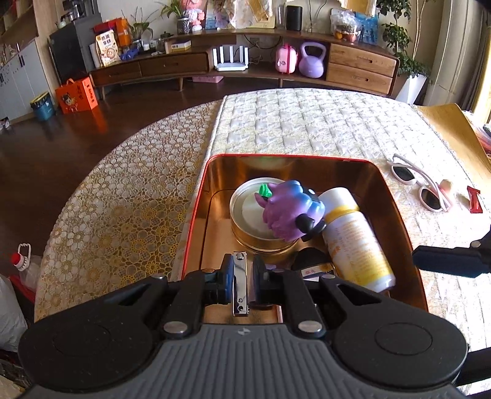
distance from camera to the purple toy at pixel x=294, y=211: 16.6 cm
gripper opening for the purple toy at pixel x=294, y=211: 4.6 cm
